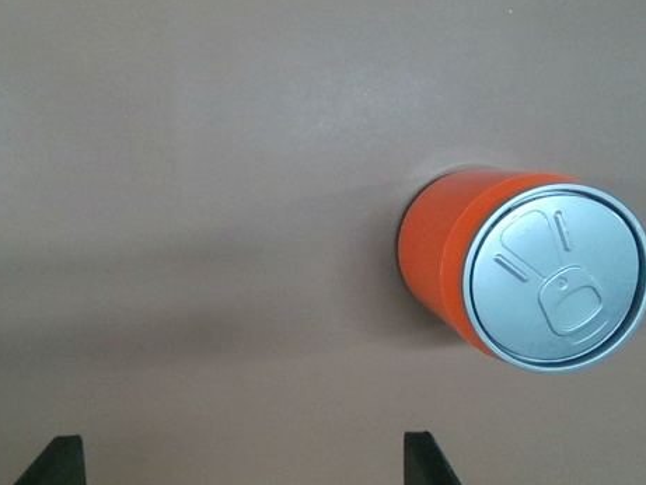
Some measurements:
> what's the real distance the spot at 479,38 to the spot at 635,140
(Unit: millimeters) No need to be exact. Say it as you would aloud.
Two hundred twenty-four millimetres.
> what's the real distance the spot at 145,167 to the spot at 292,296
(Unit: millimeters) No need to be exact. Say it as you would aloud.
Two hundred thirty-four millimetres.
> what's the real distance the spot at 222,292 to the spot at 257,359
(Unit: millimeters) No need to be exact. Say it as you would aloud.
Ninety-seven millimetres.
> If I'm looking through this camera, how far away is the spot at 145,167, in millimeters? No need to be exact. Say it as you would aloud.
Six hundred twenty-four millimetres.
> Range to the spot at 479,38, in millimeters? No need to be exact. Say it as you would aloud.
Six hundred thirty-two millimetres.
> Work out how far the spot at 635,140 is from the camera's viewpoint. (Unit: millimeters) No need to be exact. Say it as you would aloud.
Six hundred sixty-eight millimetres.
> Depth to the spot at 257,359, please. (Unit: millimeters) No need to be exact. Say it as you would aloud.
Six hundred seventy-five millimetres.
